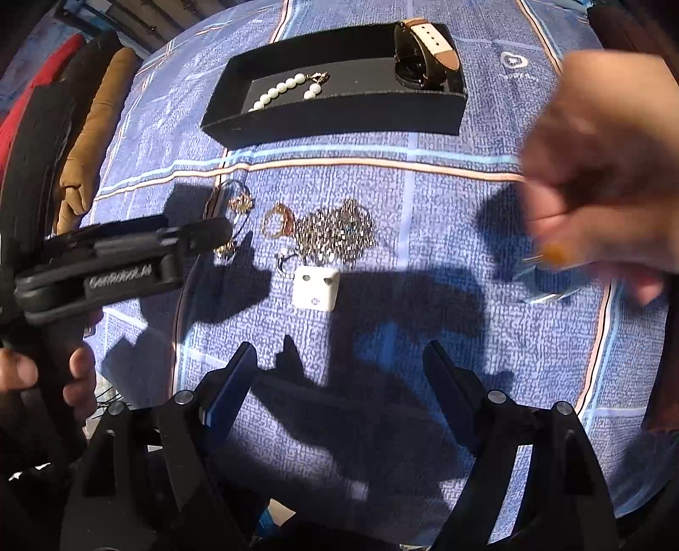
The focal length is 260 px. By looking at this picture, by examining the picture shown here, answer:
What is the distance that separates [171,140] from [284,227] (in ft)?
0.695

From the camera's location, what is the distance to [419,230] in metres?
0.154

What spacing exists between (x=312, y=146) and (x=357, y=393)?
17.8 cm

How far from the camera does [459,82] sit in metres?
0.121

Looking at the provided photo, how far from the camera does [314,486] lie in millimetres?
138

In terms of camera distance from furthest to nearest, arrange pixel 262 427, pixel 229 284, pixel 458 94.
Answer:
pixel 229 284, pixel 262 427, pixel 458 94

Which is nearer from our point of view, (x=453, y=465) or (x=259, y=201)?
(x=453, y=465)

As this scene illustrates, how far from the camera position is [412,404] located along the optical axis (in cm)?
13.5

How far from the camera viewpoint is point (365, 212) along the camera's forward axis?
16.6 cm

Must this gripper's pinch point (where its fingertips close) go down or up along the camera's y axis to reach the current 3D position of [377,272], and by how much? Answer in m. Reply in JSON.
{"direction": "up", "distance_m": 0.038}

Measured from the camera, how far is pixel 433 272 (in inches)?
5.85

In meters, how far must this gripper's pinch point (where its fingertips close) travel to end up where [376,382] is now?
0.037

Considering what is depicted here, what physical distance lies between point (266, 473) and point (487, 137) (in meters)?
0.296

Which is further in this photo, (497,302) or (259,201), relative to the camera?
(259,201)

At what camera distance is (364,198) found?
0.550 ft

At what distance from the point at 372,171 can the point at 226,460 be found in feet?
0.809

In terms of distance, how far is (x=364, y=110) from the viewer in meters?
0.149

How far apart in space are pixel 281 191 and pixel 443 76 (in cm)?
15.2

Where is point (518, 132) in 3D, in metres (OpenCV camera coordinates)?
(0.133, -0.105, 0.136)

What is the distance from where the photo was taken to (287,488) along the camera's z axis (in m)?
0.142

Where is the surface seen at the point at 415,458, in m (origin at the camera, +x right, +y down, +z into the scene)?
(0.047, 0.113, 0.127)

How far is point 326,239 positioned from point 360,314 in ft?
0.173

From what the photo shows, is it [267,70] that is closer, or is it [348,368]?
[348,368]

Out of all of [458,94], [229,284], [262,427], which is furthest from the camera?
[229,284]

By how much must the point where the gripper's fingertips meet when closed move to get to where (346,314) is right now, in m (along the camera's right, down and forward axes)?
(0.004, -0.013, 0.028)

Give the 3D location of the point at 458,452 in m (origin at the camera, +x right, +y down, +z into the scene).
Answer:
(0.074, 0.109, 0.120)

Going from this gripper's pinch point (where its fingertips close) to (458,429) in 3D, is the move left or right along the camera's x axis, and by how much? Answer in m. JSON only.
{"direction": "right", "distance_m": 0.040}
